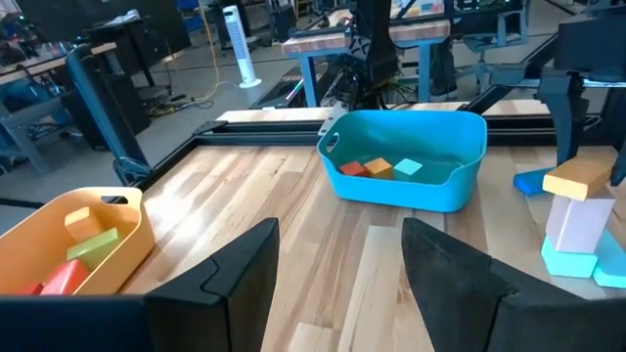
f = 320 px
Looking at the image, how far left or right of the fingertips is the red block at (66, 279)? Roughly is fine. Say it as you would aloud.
left thirty centimetres
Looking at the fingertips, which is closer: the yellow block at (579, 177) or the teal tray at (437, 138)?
the yellow block
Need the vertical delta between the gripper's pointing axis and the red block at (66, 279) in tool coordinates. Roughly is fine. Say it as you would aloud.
down eighteen centimetres
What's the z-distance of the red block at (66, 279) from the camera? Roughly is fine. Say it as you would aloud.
thirty-six centimetres
